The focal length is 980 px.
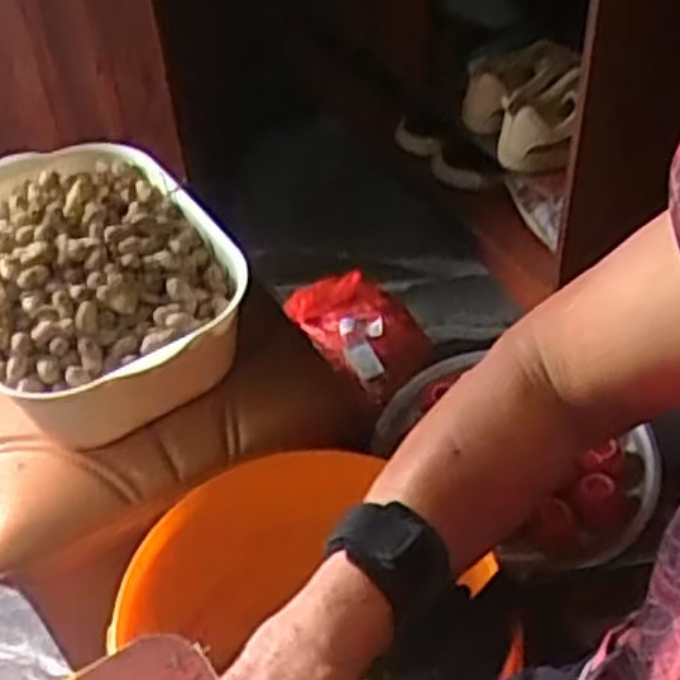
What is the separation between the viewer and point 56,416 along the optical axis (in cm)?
78.7

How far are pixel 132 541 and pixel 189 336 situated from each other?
0.638 feet

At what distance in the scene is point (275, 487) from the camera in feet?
2.90

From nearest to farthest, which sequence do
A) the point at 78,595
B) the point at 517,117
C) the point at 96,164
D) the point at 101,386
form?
the point at 101,386 < the point at 78,595 < the point at 96,164 < the point at 517,117

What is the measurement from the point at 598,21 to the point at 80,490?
0.71m

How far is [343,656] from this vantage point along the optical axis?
0.39 m

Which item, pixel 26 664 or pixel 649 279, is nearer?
pixel 649 279

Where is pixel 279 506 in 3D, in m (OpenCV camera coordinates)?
(-0.055, 0.153, 0.906)

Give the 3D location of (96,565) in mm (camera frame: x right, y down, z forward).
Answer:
(-210, 194, 853)

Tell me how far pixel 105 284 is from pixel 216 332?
115mm

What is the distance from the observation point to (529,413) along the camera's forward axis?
1.489ft

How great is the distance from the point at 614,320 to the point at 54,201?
0.69 m

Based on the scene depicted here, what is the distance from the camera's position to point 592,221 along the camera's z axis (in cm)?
119.9

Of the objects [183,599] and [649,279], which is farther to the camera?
[183,599]

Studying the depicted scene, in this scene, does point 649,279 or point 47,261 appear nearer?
point 649,279

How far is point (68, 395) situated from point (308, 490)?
0.25 metres

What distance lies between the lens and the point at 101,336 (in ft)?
2.70

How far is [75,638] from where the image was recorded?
2.930ft

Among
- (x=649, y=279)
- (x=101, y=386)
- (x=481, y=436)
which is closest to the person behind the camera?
(x=649, y=279)

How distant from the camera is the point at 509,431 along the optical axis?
1.487 ft

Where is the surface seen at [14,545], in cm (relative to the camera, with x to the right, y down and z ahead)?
(-27.0, 17.0, 82.1)

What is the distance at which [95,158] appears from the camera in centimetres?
106.7

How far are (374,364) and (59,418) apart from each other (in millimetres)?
593
